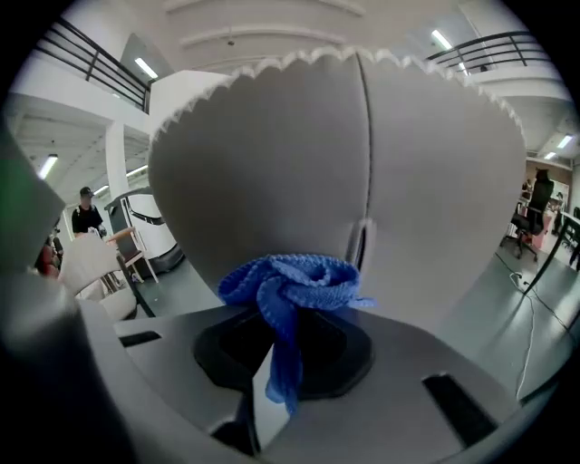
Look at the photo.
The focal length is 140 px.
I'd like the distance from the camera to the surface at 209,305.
Around 36.2 inches.
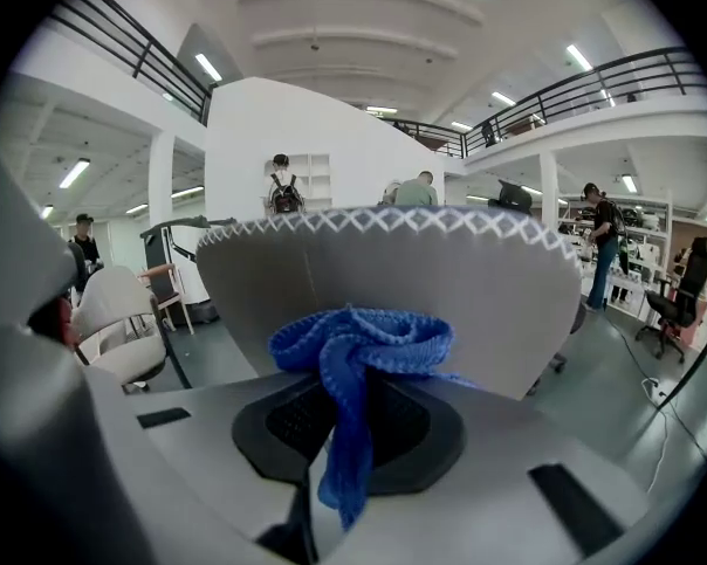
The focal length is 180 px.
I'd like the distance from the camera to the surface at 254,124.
Around 74.0 inches.
